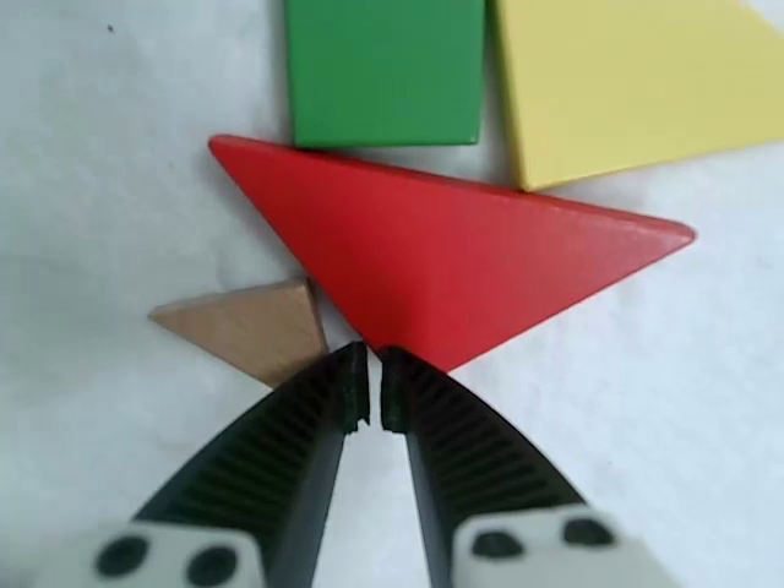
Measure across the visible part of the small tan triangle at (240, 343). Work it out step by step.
True span ≈ 1.9 cm
Edges: (231, 292), (246, 373)
Span in pixels = √((246 - 231)² + (373 - 292)²) = 82 px
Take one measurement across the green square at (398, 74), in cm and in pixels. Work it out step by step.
True span ≈ 3.3 cm
Edges: (288, 74), (482, 74)
Span in pixels = 482 - 288 = 194 px
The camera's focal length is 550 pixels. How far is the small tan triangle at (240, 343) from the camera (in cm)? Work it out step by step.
Distance = focal length · true span / span in pixels = 550 · 1.9 / 82 = 12.7 cm
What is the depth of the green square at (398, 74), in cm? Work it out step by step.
Distance = focal length · true span / span in pixels = 550 · 3.3 / 194 = 9.4 cm
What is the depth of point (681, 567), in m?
0.146
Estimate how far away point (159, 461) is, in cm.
13.7
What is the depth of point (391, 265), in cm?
11.0
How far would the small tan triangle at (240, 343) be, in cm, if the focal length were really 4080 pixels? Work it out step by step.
Distance = focal length · true span / span in pixels = 4080 · 1.9 / 82 = 94.5 cm
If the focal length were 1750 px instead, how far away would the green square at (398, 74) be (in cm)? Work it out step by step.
Distance = focal length · true span / span in pixels = 1750 · 3.3 / 194 = 29.8 cm
